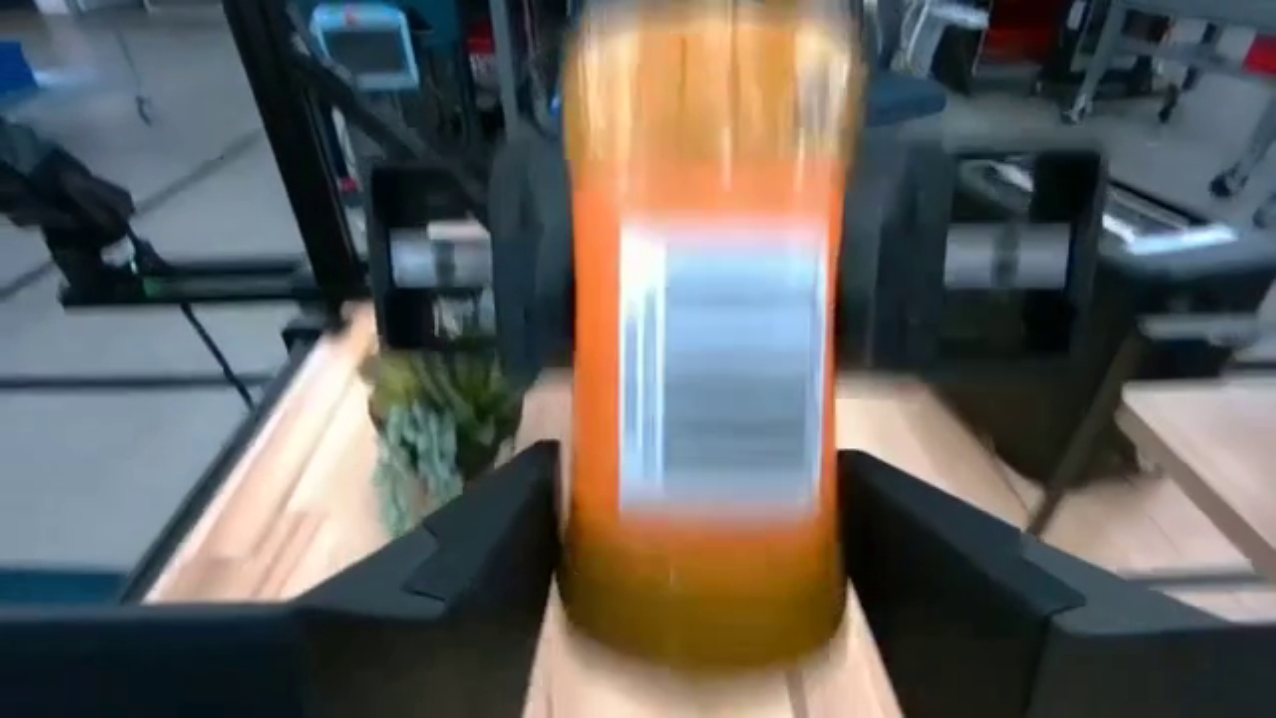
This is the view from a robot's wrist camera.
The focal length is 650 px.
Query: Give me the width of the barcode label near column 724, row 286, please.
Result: 1.1 inches wide.
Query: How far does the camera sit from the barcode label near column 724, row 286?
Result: It's 3.3 inches away.
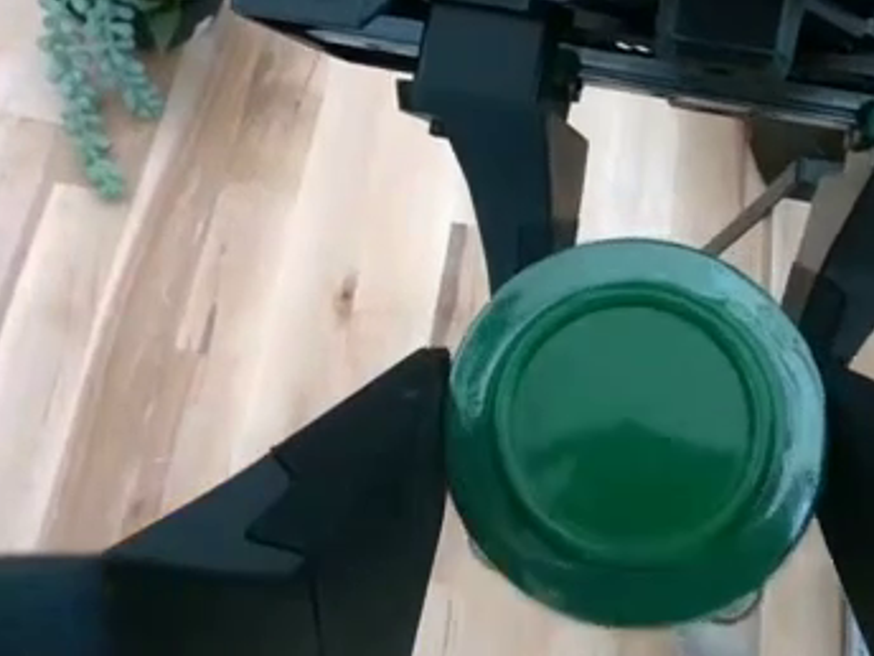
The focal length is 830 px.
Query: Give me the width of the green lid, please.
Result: 1.6 inches wide.
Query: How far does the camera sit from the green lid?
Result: It's 3.6 inches away.
